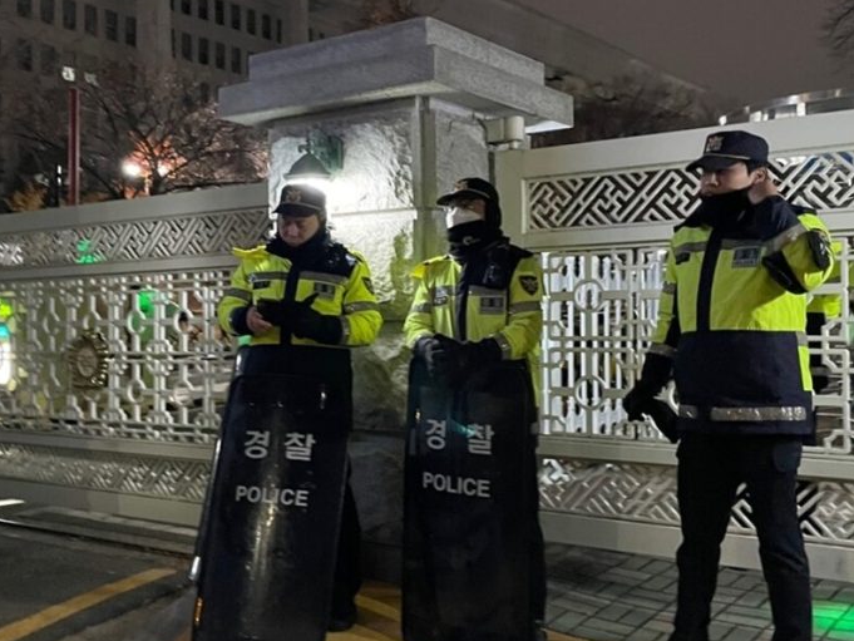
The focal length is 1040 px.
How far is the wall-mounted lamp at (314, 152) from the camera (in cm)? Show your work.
Edge pixels: (289, 168), (342, 168)
Physical span ≈ 27.5 cm
Span in pixels = 342 − 289 = 53 px
Depth = focal length × physical span / span in pixels = 1040 × 27.5 / 53 = 539.6 cm
